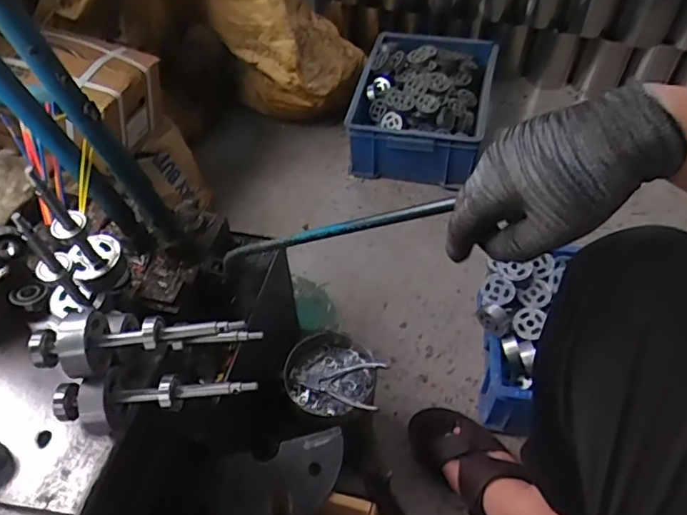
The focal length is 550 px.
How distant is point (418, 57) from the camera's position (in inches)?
53.98

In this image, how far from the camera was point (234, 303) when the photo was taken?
2.604 ft

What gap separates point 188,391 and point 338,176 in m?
0.947

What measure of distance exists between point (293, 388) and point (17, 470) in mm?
378

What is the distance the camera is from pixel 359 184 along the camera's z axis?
1339 millimetres

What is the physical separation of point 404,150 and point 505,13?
60.4 centimetres

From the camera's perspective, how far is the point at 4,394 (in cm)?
49.4

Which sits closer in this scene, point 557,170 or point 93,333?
point 557,170

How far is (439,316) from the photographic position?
106.4 centimetres

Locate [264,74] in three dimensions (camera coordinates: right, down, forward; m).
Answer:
(-0.185, -0.428, 1.286)

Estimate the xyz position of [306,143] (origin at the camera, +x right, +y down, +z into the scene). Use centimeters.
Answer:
(-9.1, -28.0, 135.4)

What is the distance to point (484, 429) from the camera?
0.902 m

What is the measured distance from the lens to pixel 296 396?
0.767 metres

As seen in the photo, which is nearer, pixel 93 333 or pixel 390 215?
pixel 93 333

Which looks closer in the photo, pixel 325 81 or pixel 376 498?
pixel 376 498

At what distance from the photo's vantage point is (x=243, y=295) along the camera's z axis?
2.619 feet

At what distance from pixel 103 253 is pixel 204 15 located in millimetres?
892

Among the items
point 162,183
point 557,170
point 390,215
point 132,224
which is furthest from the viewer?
point 162,183

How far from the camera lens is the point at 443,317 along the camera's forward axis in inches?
41.83

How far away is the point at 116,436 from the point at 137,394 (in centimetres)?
4.5

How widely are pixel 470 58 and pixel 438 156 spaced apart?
0.405m

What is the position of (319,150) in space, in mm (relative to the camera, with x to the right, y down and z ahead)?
(-59, -264, 1351)

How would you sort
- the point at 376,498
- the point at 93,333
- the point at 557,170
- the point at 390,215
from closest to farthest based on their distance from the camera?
the point at 557,170, the point at 93,333, the point at 390,215, the point at 376,498
